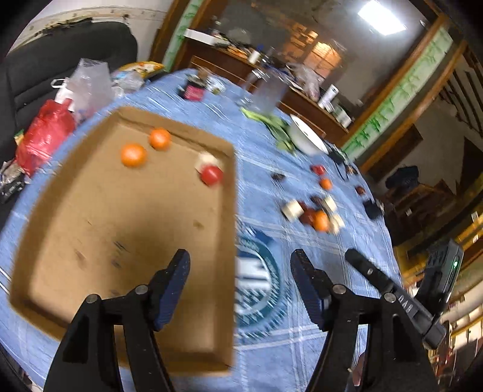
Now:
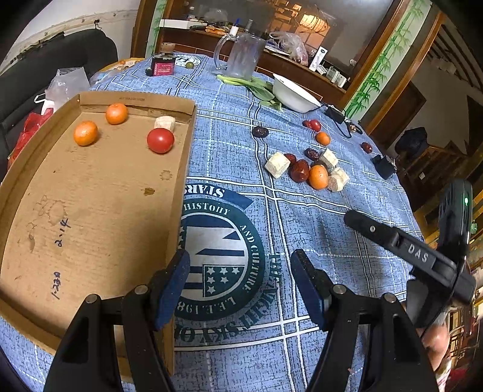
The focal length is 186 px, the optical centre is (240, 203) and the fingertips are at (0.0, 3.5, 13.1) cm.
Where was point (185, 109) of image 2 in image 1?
[224, 150]
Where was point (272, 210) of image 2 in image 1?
[287, 248]
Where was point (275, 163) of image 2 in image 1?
[291, 209]
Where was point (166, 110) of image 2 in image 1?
[206, 146]
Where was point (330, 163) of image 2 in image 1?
[330, 209]
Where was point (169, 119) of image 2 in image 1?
[210, 156]
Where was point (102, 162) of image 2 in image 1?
[151, 188]
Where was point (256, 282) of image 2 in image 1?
[275, 302]
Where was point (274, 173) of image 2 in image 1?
[290, 218]
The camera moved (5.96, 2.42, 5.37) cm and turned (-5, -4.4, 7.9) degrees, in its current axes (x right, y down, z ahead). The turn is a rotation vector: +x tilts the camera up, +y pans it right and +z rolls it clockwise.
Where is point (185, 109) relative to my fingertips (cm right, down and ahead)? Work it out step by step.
Same point in image 1: (224, 150)
Lens distortion: too large to triangulate
Depth by eye ≈ 23.4 cm
Right of the camera ≈ -7.9 cm
Down from the camera ≈ -13.4 cm
Offset = (right, down, depth) - fingertips = (-7.9, -13.4, 23.4) - (0.0, 3.5, 13.1) = (-7.9, -16.9, 10.3) cm
Would closing now pinch that exact spot? no
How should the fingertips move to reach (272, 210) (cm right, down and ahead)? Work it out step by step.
Same point in image 1: (287, 248)
Lens distortion: too large to triangulate
Depth by eye ≈ 21.1 cm
Right of the camera = (x - centre x) * depth / focal length = (272 - 240) * 21.1 / 186 = 3.6 cm
Down from the camera = (y - centre y) * depth / focal length = (210 - 203) * 21.1 / 186 = 0.8 cm
Offset = (right, down, depth) - fingertips = (3.6, 0.8, 21.1) - (0.0, 3.5, 13.1) = (3.6, -2.7, 8.0) cm
Would closing now pinch that exact spot? no
